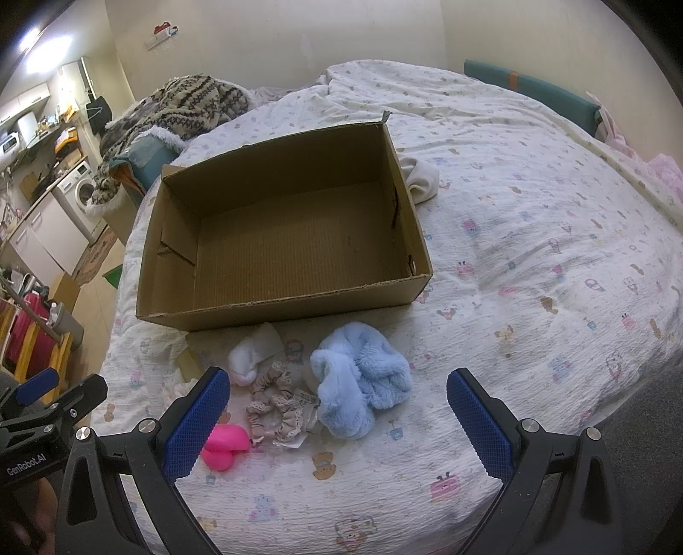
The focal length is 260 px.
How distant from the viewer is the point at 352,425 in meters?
0.17

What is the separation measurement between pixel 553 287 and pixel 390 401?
0.24 metres

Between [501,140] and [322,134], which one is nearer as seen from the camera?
[322,134]

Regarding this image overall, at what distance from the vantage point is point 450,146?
471 millimetres

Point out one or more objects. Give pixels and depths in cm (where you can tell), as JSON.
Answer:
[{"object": "empty cardboard box", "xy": [299, 306]}, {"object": "white cloth", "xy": [420, 178], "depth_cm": 32.8}, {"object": "beige lace scrunchie", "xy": [274, 403]}, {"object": "pink rubber duck", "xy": [223, 443], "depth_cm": 18.0}, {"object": "white puff", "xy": [244, 364], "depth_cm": 22.4}]

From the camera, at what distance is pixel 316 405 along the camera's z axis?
211 mm

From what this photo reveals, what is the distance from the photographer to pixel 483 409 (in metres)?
0.07

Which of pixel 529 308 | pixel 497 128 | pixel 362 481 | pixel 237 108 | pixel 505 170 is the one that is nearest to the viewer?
pixel 362 481

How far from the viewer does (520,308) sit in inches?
9.07

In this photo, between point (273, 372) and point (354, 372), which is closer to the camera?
point (354, 372)

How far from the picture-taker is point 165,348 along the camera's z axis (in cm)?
26.9

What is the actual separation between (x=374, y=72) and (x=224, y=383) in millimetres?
1471

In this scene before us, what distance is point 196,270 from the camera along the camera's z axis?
0.33 meters

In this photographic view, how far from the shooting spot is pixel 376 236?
12.30 inches

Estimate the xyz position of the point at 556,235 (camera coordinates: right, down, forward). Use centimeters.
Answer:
(31.7, -9.0, 28.1)

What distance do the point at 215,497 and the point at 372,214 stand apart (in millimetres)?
358

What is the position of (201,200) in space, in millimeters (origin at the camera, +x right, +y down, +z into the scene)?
(-193, -134, 313)

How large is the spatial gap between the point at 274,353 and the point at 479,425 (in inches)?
8.42
